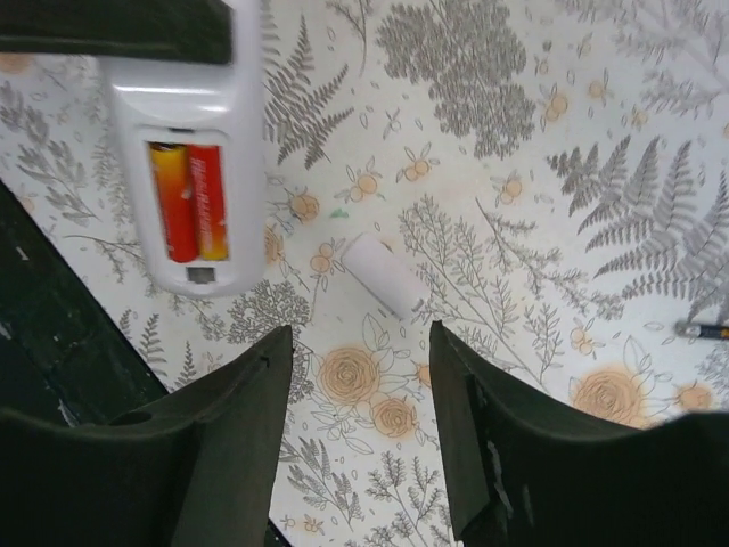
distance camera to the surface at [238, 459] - 9 centimetres
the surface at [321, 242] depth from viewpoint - 30 centimetres
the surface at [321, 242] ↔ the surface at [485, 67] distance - 15 centimetres
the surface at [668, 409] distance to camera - 29 centimetres
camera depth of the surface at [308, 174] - 29 centimetres
